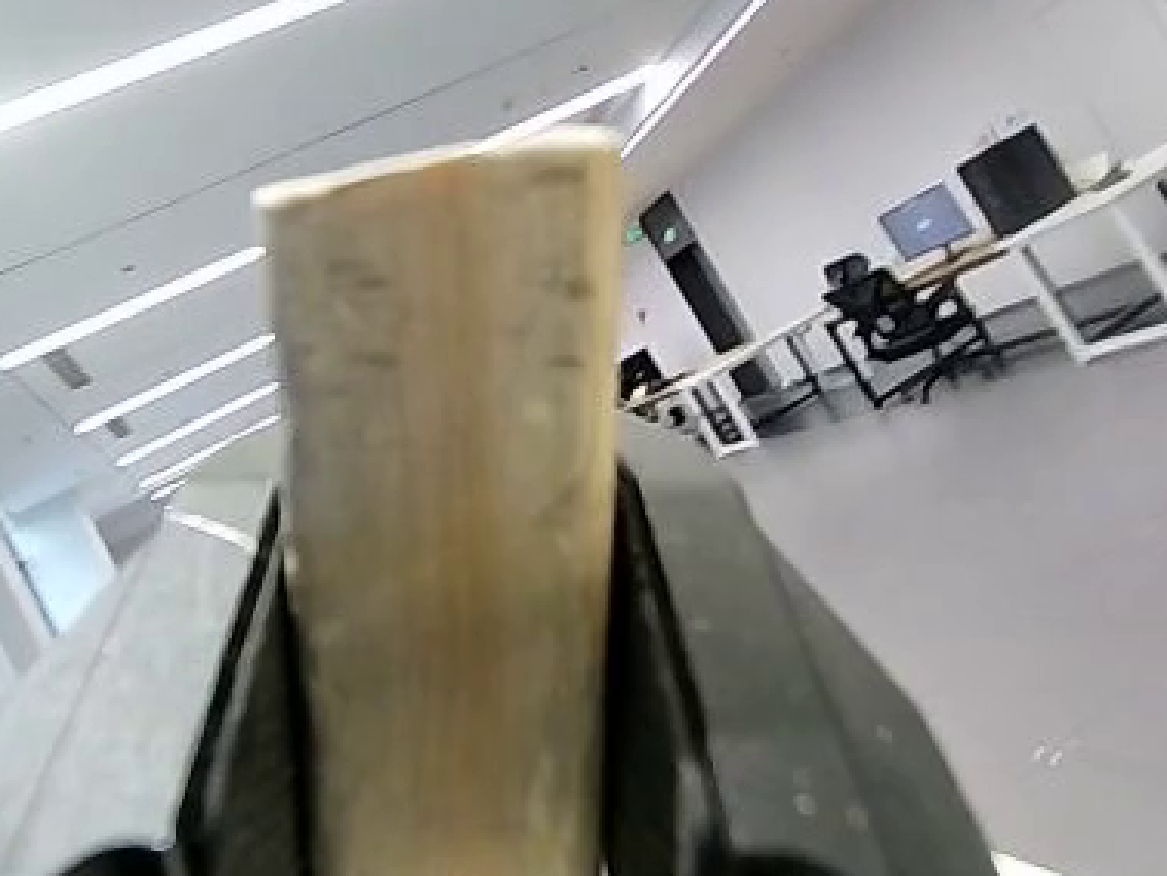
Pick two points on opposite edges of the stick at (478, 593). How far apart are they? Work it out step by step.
Actual size ≈ 2.3 cm
Edges: (288, 593), (606, 593)
Size in the image = 606 - 288 = 318 px
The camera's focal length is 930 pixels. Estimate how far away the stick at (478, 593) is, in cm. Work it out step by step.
Distance = focal length * actual size / size in the image = 930 * 2.3 / 318 = 6.7 cm
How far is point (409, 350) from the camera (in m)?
0.064
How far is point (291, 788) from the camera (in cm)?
7.0
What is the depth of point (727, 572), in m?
0.065
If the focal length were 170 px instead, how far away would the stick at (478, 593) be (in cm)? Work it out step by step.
Distance = focal length * actual size / size in the image = 170 * 2.3 / 318 = 1.2 cm
